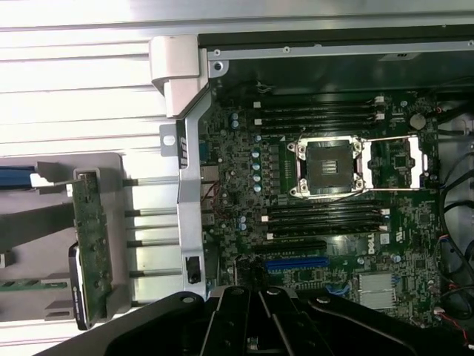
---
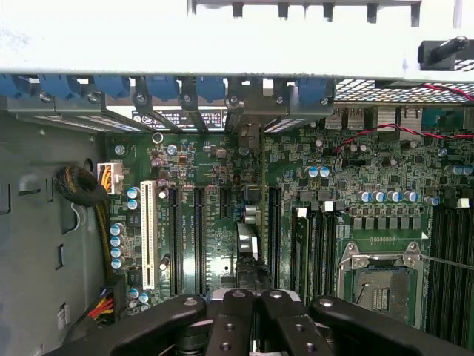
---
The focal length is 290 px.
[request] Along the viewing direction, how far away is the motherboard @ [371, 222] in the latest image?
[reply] ~9.5 in
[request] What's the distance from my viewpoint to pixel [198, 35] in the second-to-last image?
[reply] ~8.1 in
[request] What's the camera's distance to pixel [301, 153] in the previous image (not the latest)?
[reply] ~14.1 in
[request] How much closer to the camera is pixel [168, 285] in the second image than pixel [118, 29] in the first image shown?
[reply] 4.9 in
